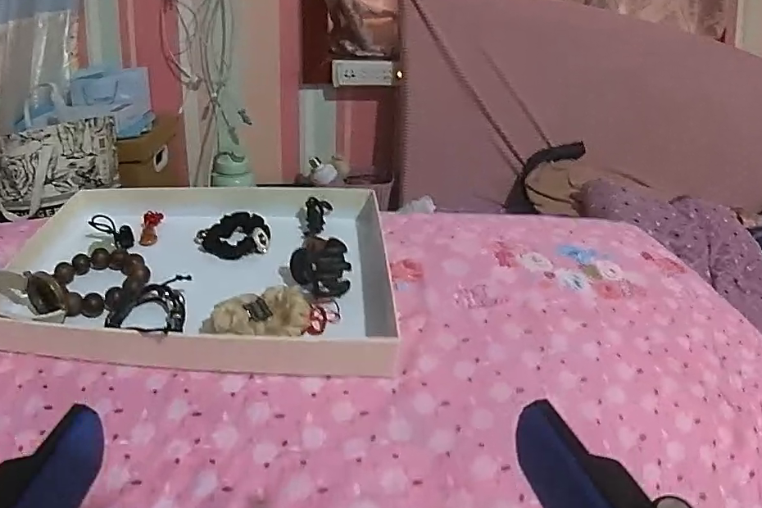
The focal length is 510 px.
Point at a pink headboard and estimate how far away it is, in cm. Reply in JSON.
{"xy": [618, 105], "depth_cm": 109.9}
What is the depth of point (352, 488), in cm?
25.4
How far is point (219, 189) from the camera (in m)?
0.523
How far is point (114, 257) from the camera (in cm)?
44.0
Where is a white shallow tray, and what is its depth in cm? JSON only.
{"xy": [183, 352], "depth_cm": 32.8}
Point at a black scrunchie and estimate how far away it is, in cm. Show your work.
Position in the image: (234, 236)
Opposite edges: (196, 244), (269, 228)
Span in pixels = √((269 − 196)² + (244 − 228)²) = 75 px
True span ≈ 7.1 cm
Depth = focal length × true span ÷ span in pixels = 510 × 7.1 ÷ 75 = 48.3 cm
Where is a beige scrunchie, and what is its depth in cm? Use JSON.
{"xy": [261, 314], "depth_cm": 36.3}
